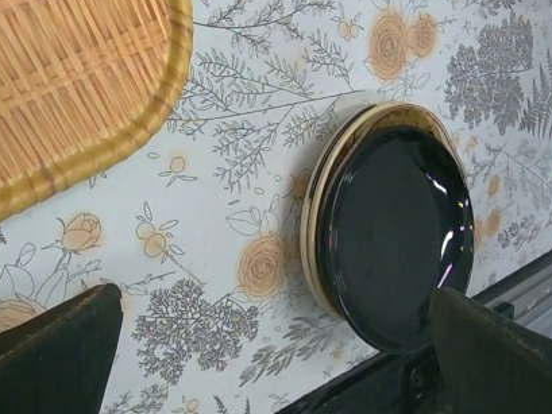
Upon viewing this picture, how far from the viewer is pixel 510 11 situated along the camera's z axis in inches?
18.30

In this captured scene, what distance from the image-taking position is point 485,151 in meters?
0.482

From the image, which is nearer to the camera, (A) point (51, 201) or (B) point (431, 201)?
(A) point (51, 201)

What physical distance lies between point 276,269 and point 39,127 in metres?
0.167

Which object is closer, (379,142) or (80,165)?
(80,165)

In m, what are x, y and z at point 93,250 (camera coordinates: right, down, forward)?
(-0.084, 0.020, 0.244)

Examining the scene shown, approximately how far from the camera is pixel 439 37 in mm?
400

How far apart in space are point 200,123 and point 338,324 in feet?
0.613

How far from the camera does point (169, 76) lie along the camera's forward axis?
0.753ft

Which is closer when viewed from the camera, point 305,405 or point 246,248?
point 246,248

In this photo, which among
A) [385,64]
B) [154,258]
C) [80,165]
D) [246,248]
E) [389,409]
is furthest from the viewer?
[389,409]

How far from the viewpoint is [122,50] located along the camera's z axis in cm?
22.0

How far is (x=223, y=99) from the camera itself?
0.278m

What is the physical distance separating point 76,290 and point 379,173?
198 millimetres

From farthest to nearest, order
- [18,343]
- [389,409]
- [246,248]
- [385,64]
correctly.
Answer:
[389,409] → [385,64] → [246,248] → [18,343]

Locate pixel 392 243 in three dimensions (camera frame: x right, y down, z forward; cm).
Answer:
(8.0, 2.5, 36.2)

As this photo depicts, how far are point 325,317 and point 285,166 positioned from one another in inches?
4.63

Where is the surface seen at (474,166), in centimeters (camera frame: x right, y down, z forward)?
(17.7, -3.6, 47.3)

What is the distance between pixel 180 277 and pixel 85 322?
15.7cm

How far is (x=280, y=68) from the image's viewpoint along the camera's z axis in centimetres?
30.1

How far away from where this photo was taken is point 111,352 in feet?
0.464

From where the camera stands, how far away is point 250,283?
31.4cm

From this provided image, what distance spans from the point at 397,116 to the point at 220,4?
134mm
